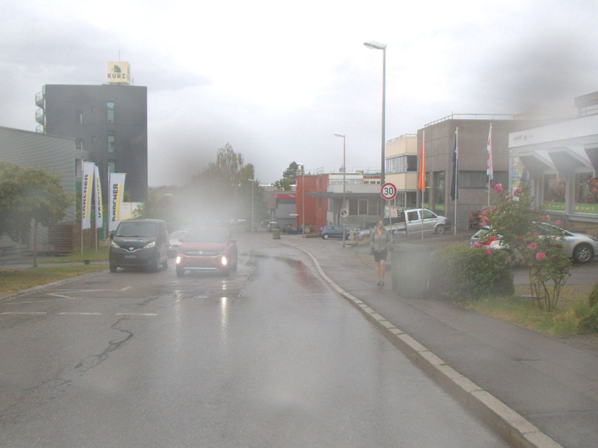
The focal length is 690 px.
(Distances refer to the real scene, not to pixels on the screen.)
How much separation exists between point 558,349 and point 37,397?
222 inches

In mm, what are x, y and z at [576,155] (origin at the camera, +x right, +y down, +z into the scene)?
(11976, -2840, 30013)

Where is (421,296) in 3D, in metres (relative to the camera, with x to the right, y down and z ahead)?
(2.54, 1.44, 14.39)

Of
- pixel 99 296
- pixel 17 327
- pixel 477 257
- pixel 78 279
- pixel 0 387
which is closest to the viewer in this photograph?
pixel 0 387

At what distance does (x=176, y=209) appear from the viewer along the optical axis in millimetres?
55262

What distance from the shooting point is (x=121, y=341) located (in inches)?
367

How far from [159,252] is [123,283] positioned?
526cm

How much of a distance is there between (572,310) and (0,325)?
9.18 metres

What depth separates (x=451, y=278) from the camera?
13984 mm

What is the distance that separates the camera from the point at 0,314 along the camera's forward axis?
39.2ft

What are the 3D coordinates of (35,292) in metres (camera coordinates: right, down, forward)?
(-6.42, 1.60, 16.75)

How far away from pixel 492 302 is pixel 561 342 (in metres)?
3.47

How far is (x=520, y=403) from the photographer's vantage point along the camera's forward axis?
5.74m

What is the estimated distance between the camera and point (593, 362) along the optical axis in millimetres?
7337

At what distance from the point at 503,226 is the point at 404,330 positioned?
3.20 m

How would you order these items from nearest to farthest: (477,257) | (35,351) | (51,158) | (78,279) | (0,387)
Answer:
(0,387) → (35,351) → (477,257) → (78,279) → (51,158)

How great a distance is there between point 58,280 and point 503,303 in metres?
13.1

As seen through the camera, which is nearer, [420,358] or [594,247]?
[420,358]

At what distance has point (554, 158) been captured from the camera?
32438mm

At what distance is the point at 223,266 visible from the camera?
22.7 meters

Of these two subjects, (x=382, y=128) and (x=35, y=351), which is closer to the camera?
(x=35, y=351)

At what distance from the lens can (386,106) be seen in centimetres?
2491
